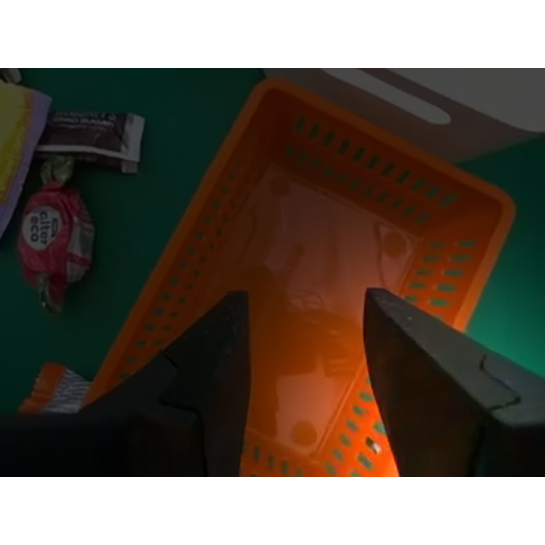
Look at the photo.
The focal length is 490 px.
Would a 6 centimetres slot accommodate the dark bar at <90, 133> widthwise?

yes

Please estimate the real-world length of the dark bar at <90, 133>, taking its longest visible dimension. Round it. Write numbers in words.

four centimetres

